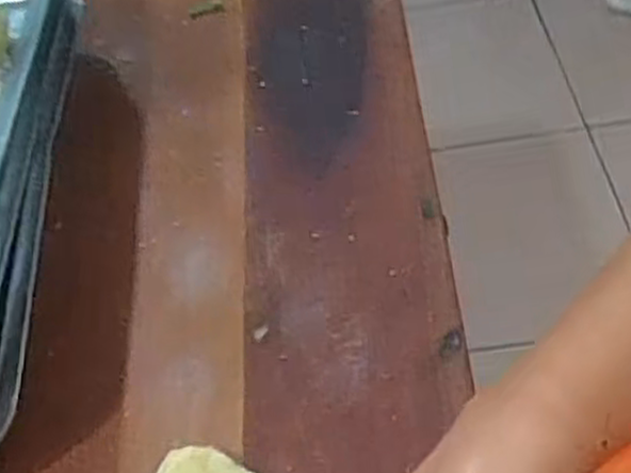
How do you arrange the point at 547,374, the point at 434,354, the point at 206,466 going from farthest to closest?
the point at 434,354, the point at 206,466, the point at 547,374

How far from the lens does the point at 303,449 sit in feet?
1.39

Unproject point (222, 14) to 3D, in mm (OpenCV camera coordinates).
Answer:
(-75, -179, 685)

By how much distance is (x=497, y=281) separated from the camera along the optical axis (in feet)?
5.42

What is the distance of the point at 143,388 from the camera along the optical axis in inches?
17.65

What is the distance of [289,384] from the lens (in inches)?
17.76

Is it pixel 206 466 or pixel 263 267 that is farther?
pixel 263 267

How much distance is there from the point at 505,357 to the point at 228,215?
2.430ft

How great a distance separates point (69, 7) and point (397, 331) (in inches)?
12.36

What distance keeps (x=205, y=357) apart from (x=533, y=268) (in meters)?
1.30

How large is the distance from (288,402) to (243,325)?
0.188ft

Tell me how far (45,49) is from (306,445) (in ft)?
0.88

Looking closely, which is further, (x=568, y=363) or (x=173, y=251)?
(x=173, y=251)

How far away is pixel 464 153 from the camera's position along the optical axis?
4.849ft

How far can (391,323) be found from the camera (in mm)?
465

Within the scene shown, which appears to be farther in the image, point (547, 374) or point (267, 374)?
point (267, 374)

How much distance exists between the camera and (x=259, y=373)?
1.492ft

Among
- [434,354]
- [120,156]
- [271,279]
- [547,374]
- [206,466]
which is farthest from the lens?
[120,156]

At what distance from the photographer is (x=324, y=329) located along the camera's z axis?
471mm

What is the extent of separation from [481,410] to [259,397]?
0.480ft

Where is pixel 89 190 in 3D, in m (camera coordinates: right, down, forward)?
(-0.143, -0.029, 0.534)

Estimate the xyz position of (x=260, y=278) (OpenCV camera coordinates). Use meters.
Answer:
(-0.032, 0.025, 0.499)

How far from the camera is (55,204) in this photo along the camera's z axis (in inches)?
20.98
